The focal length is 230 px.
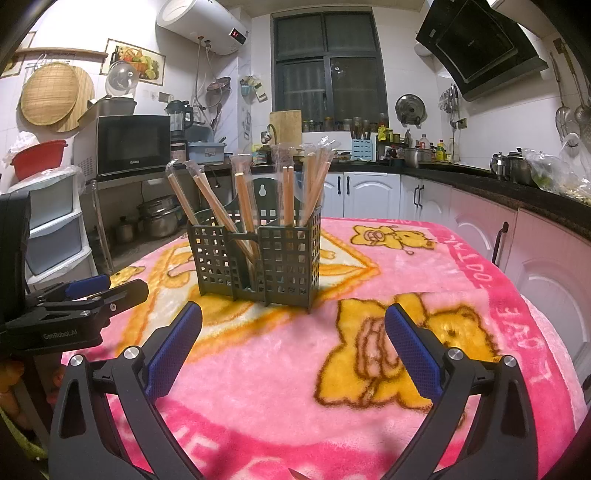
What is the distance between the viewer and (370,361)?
191 millimetres

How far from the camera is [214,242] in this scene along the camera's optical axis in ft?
0.95

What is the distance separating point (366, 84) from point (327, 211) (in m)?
1.42

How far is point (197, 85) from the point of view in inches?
58.97

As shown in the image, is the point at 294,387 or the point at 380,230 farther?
the point at 380,230

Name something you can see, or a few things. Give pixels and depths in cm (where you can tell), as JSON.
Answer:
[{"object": "holder", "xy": [258, 262], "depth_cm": 27.6}, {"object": "dark counter", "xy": [517, 188]}]

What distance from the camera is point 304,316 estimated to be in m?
0.27

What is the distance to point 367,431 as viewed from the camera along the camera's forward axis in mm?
120

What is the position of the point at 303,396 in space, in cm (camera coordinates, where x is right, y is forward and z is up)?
(0.8, 16.0, -13.0)

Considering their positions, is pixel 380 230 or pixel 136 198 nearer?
pixel 380 230

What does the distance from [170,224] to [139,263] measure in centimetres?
71.8

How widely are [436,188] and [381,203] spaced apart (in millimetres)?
705

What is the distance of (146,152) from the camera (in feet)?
2.66

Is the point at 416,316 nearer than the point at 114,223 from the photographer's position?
Yes

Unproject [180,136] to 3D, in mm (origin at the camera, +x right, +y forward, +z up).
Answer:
(-655, 1097, 620)

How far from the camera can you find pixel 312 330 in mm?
244

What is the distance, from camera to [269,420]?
0.14 metres

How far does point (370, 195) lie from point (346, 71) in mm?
1417
